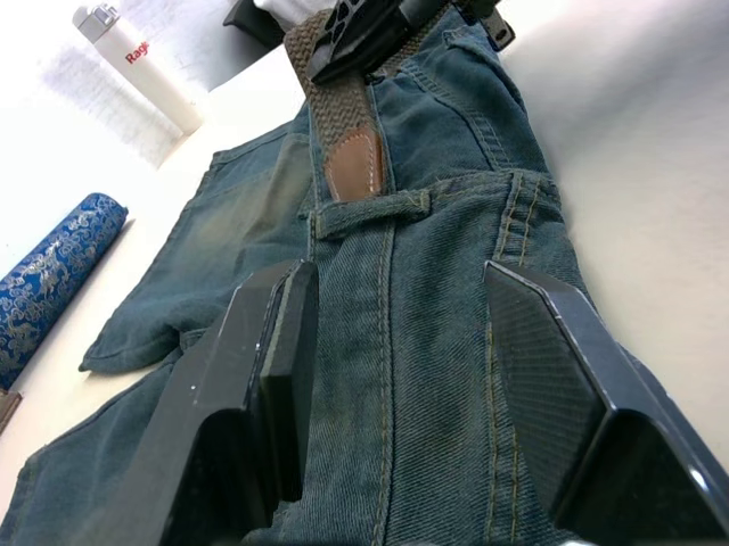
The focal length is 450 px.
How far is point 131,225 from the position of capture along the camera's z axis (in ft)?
2.010

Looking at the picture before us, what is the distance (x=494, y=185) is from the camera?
191 mm

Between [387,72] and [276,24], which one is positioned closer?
[387,72]

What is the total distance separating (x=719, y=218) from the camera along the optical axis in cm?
13.4

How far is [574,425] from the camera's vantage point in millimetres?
62

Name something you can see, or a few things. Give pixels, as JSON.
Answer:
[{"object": "denim band", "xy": [398, 375]}]

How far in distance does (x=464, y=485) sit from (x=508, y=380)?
0.049m

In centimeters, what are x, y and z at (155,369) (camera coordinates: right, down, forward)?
(-14.3, 6.8, 30.6)

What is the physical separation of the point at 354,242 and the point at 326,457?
9.7 centimetres

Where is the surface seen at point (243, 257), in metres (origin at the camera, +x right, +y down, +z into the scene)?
(-0.086, -0.010, 0.322)

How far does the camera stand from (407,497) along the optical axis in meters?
0.129

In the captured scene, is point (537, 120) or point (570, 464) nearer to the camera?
point (570, 464)

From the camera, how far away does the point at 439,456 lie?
13.2cm

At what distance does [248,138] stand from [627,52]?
1.325 ft

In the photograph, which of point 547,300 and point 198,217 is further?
point 198,217

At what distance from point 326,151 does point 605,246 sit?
0.500 feet

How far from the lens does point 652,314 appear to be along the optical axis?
0.422 feet

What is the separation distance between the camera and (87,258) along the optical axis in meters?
0.560
